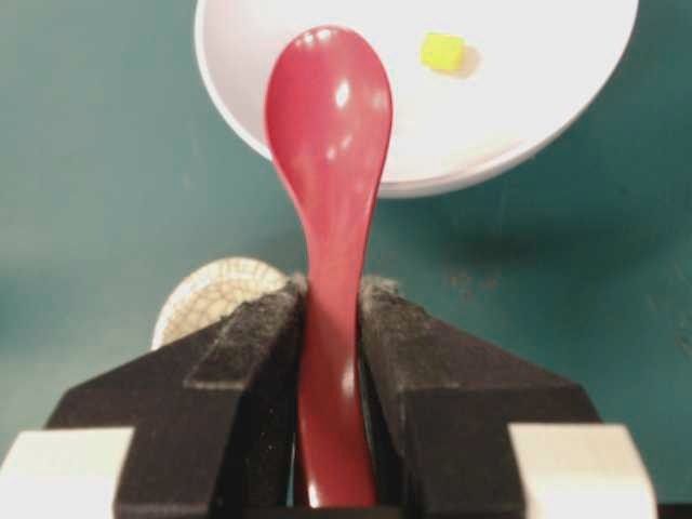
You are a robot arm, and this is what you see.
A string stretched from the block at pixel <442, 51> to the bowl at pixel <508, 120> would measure 4.1 cm.
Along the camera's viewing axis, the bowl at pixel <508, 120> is 26.4 cm out.
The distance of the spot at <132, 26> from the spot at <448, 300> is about 21.3 cm.
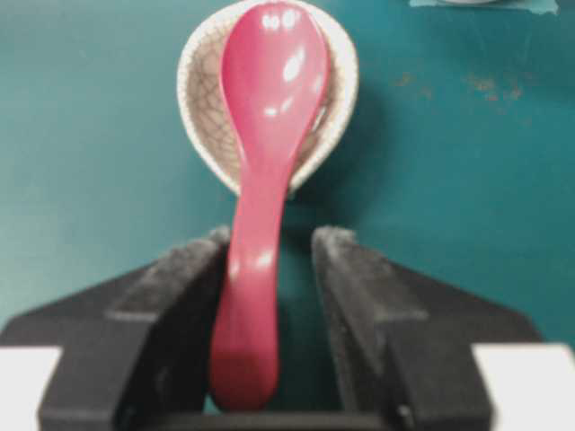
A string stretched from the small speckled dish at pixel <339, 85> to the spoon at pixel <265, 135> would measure 3.5 cm.
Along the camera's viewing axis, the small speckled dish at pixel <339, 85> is 20.5 cm out.
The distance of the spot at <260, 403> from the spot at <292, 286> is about 5.0 cm.
